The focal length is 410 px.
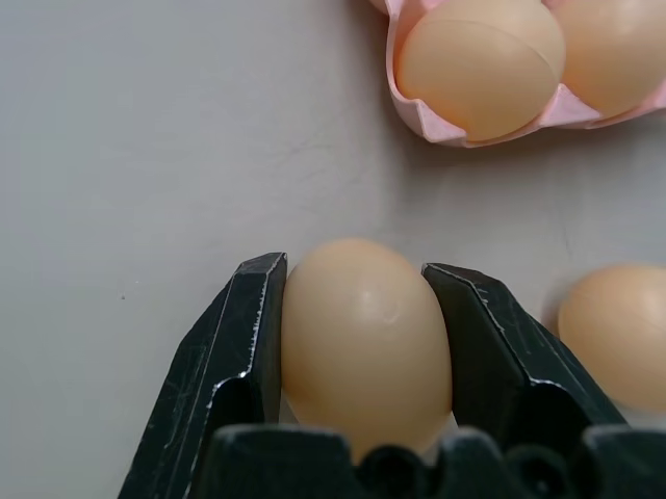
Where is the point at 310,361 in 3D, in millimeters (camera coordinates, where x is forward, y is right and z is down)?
(77, -3, 21)

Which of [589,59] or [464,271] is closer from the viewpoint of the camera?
[464,271]

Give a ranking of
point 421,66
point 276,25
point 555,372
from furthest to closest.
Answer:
1. point 276,25
2. point 421,66
3. point 555,372

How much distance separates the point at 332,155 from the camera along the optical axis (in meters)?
0.13

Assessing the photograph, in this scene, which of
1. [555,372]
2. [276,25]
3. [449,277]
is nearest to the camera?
[555,372]

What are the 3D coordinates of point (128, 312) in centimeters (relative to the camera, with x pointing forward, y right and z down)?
(9.7, -4.7, 1.5)

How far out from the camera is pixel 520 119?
0.11 m

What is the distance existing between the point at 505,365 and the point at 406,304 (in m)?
0.02

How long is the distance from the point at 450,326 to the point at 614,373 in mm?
54

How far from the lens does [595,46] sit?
11.3 cm

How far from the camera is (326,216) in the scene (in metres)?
0.12

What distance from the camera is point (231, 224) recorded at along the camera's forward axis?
0.11 meters

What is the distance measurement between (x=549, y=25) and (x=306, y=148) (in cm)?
7.1

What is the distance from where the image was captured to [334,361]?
7.5 cm

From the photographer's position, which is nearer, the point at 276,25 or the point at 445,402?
the point at 445,402

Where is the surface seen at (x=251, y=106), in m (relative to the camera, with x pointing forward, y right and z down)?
(0.124, -0.023, -0.043)

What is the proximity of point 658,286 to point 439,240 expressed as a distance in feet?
0.18

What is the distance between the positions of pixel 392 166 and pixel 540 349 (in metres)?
0.08

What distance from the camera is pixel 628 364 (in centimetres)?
10.0

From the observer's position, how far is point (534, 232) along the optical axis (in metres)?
0.13

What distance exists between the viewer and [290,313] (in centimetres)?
8.3

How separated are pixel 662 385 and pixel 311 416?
0.09 m

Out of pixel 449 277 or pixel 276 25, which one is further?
pixel 276 25
